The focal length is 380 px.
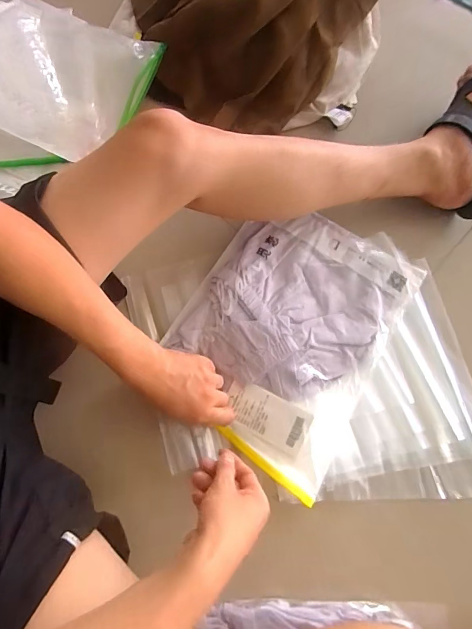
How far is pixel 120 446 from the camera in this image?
1.805 feet

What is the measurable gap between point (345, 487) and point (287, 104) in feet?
2.06

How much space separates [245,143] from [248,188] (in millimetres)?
62

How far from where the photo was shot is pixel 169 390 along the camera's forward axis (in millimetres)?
507

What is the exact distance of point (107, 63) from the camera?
25.08 inches

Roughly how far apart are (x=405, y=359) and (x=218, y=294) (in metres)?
0.30

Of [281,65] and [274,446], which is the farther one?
[281,65]

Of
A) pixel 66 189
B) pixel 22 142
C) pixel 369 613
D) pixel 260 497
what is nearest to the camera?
pixel 66 189

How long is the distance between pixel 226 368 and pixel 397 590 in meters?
0.35

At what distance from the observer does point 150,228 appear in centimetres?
48.0

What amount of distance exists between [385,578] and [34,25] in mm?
1052

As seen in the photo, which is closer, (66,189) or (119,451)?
(66,189)

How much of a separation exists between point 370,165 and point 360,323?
0.798 ft

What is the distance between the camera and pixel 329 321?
62.0 cm

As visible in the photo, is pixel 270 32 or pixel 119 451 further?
pixel 270 32

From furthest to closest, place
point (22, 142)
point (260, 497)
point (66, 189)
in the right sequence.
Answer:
point (22, 142) > point (260, 497) > point (66, 189)

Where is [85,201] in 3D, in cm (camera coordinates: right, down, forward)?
(-18.6, -14.0, 43.1)

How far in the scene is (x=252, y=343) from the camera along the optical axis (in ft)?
1.90

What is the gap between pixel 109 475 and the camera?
53.5cm

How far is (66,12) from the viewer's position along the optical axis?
2.194 ft

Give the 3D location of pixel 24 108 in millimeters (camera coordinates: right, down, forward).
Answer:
(-372, -364, 585)

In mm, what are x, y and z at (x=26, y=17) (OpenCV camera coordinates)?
(-395, -564, 609)

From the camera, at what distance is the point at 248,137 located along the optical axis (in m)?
0.52
